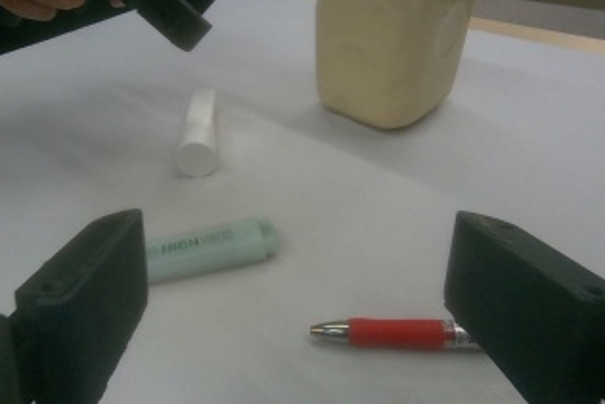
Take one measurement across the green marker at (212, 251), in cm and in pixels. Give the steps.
Real span ≈ 2.4 cm
Opposite edges: (207, 226), (216, 271)
Span in the image = sqrt((216 - 207)^2 + (271 - 226)^2) = 46 px
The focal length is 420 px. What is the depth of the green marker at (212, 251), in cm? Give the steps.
Distance = focal length * real span / span in the image = 420 * 2.4 / 46 = 21.9 cm
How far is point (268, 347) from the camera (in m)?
0.182
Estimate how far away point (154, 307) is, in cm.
20.3
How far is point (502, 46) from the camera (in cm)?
39.0
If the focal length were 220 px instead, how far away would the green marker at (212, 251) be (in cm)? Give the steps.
Distance = focal length * real span / span in the image = 220 * 2.4 / 46 = 11.5 cm
